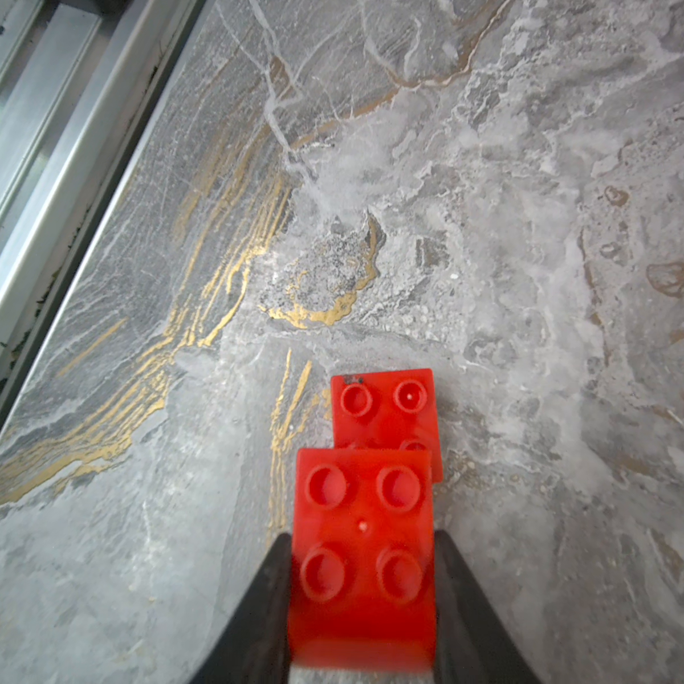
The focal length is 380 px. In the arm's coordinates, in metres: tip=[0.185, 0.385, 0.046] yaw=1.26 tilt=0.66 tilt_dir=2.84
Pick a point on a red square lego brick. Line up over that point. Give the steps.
Red square lego brick: pixel (359, 503)
Spot straight below the gripper: (368, 555)
Error right in the image ≈ -0.001 m
Error up in the image ≈ 0.014 m
Image right, in the arm's axes = (cos(yaw), sin(yaw)) = (cos(1.26), sin(1.26)) = (0.306, 0.952)
Image up, in the arm's axes = (-sin(yaw), cos(yaw)) = (-0.952, 0.306)
Move = error right · image right + error up · image up = -0.001 · (0.306, 0.952) + 0.014 · (-0.952, 0.306) = (-0.014, 0.003) m
Goal = tip + move = (0.185, 0.385) + (-0.014, 0.003) = (0.171, 0.388) m
Length of the move = √((-0.014)² + 0.003²) = 0.014 m
Lined up to begin with (within 0.02 m)? 0.014 < 0.02, so yes
